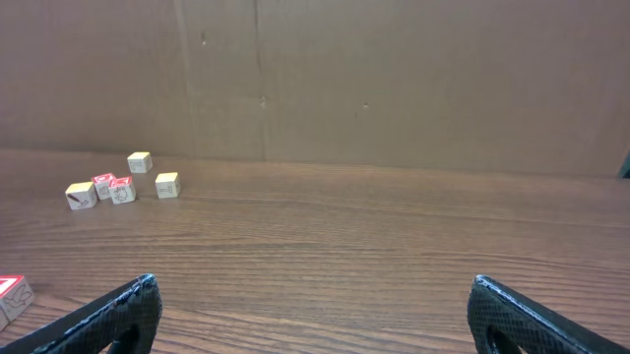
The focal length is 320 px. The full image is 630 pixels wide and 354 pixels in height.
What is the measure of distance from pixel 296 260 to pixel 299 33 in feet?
1.241

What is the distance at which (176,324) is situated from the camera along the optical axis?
0.297 meters

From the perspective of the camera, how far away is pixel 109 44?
59.3 centimetres

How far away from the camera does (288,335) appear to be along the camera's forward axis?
0.287m

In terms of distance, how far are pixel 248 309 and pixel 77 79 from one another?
0.614 meters

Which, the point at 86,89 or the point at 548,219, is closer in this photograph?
the point at 548,219

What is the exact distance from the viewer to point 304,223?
1.467 feet

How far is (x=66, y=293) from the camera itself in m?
0.330

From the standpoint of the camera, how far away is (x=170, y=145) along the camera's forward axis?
66.5 cm

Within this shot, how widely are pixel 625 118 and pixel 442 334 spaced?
0.536 metres

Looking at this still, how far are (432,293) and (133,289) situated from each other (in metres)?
0.317

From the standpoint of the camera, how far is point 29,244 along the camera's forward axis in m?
0.404

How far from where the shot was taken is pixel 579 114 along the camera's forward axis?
0.539 meters

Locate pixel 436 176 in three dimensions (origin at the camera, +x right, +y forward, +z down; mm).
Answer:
(228, 583, 1)

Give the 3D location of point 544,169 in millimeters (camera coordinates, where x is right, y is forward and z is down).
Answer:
(433, 588, -12)

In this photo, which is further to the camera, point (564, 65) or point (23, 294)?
point (564, 65)

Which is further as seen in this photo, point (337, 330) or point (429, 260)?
point (429, 260)
